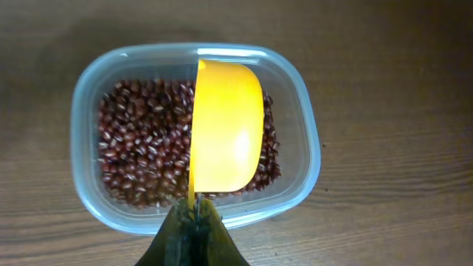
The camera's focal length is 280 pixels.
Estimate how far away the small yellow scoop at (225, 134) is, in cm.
9.7
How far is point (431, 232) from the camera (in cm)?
28.4
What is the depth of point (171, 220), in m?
0.07
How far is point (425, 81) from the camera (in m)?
0.34
